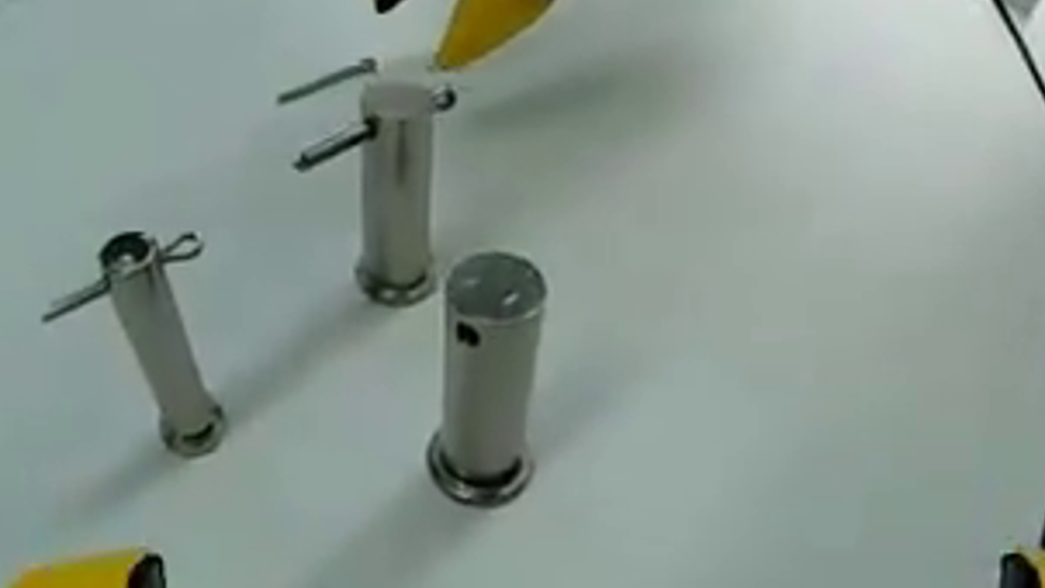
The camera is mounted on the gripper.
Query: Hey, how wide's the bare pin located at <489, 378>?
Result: 0.7 inches
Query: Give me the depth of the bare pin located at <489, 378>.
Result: 5.8 inches
